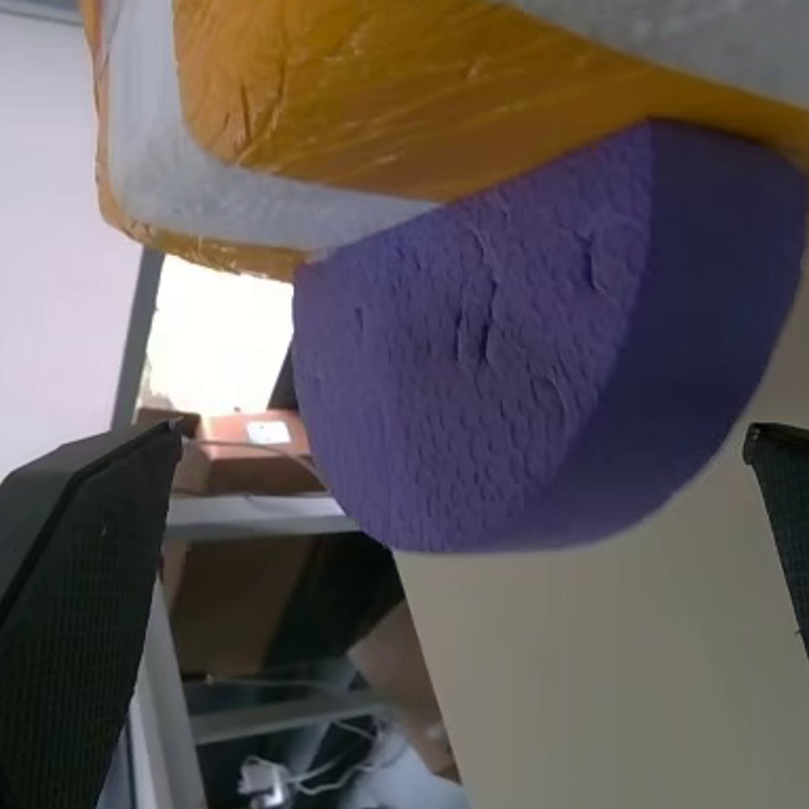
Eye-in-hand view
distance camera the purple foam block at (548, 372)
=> ~9.5 centimeters
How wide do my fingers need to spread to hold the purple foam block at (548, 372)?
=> ~4.4 centimeters
